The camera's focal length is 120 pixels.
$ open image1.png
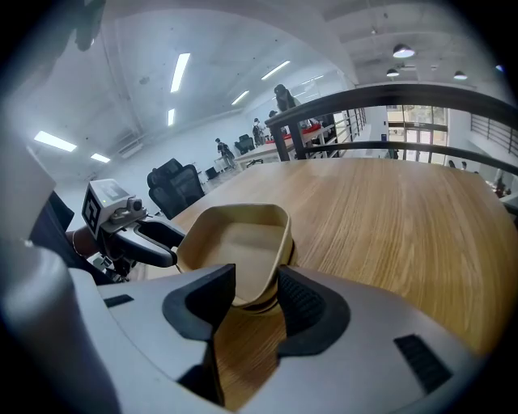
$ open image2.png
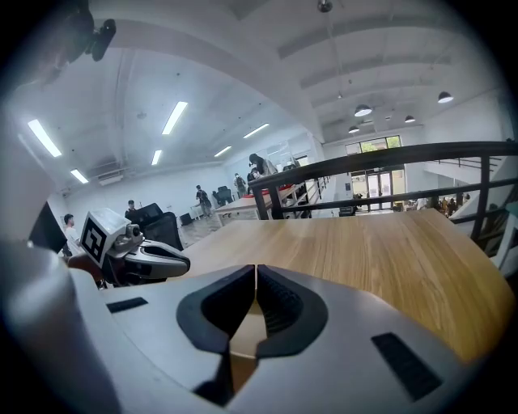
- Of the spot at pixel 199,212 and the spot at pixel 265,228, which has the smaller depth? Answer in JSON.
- {"result": "spot at pixel 265,228"}
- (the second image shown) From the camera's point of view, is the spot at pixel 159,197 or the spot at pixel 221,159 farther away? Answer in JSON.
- {"result": "spot at pixel 221,159"}
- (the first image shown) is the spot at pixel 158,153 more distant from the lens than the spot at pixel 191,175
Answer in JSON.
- {"result": true}
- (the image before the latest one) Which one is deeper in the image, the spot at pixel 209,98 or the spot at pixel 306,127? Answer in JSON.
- {"result": "spot at pixel 209,98"}
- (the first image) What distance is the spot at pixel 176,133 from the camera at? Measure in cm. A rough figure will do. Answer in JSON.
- {"result_cm": 386}
